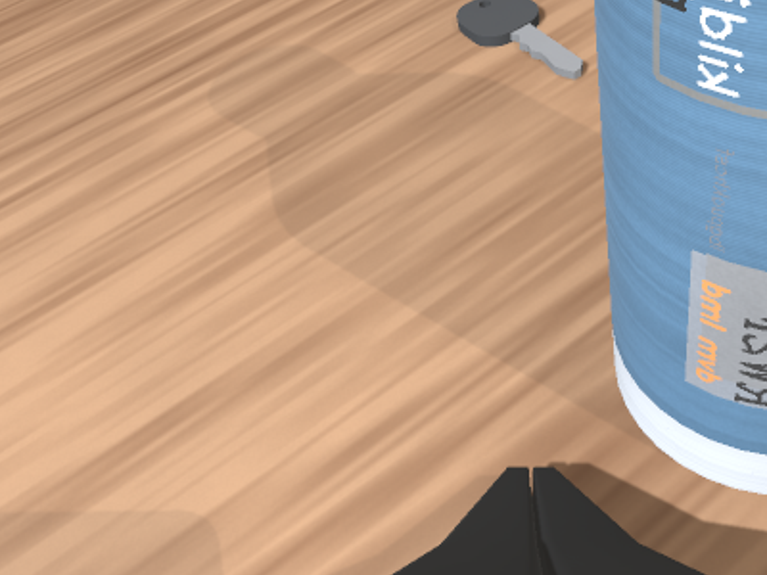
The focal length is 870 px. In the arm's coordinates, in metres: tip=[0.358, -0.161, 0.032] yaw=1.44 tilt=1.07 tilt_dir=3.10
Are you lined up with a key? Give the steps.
Key: pixel (514, 23)
Spot straight below the gripper: (534, 503)
Error right in the image: about -0.001 m
Error up in the image: about 0.165 m
Image right, in the arm's axes = (cos(yaw), sin(yaw)) = (cos(1.44), sin(1.44)) = (0.130, 0.991)
Image up, in the arm's axes = (-sin(yaw), cos(yaw)) = (-0.991, 0.130)
Move = error right * image right + error up * image up = -0.001 * (0.130, 0.991) + 0.165 * (-0.991, 0.130) = (-0.164, 0.020) m
Target = tip + move = (0.358, -0.161) + (-0.164, 0.020) = (0.194, -0.141) m
Length of the move = sqrt((-0.164)^2 + 0.020^2) = 0.165 m
Lined up (within 0.02 m)? 0.165 >= 0.02, so no
